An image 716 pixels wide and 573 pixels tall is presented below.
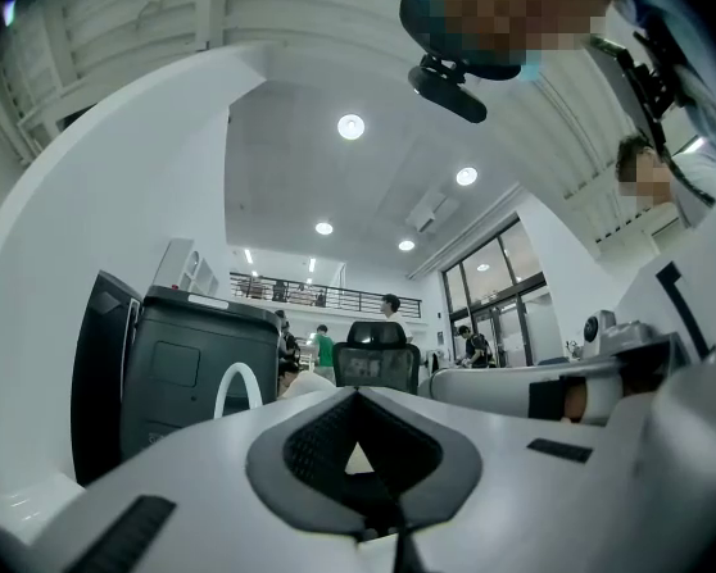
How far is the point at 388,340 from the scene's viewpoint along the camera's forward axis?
1.115 m

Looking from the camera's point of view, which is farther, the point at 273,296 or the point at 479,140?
the point at 273,296

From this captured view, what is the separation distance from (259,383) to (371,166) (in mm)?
4735

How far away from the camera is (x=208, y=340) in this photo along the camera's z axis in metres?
0.500

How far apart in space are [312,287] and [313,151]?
150.97 inches

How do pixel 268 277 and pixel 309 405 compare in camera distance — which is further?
pixel 268 277

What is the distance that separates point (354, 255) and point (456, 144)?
4507mm

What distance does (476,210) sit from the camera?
4720 millimetres

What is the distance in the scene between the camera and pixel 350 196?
4.786 metres

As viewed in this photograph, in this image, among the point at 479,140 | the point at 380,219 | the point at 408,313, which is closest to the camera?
the point at 479,140

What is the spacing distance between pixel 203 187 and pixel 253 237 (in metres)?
4.570

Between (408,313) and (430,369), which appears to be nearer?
(430,369)

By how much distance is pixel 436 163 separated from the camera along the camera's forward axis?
3845mm

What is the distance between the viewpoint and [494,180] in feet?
12.875

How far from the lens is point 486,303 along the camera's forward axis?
4.813 m

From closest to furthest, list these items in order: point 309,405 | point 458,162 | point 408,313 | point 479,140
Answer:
point 309,405 < point 479,140 < point 458,162 < point 408,313

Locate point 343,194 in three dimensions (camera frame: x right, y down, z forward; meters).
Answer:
(-0.375, -2.397, 4.739)

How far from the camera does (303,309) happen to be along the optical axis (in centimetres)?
535.4

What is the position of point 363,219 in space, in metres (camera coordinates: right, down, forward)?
(0.169, -1.933, 5.433)

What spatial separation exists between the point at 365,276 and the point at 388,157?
391.0 cm

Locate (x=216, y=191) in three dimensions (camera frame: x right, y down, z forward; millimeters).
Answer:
(-1840, -1261, 2050)

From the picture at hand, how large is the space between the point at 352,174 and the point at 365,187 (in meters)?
0.466

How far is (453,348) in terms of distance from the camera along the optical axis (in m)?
5.611
